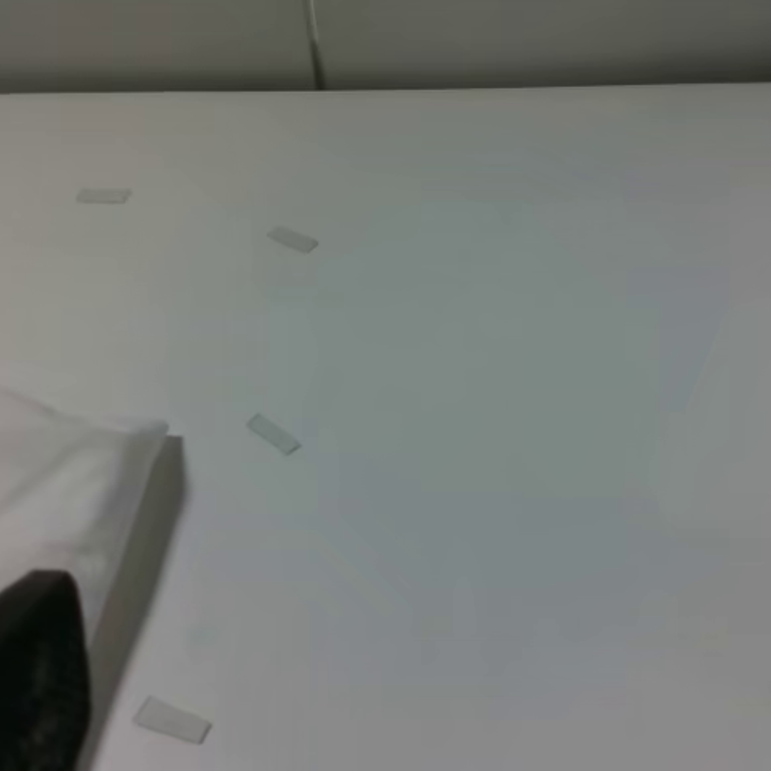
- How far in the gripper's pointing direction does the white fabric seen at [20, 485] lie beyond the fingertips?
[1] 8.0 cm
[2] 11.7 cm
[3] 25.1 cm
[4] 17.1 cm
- 3
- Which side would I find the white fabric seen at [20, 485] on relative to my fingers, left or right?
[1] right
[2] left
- 2
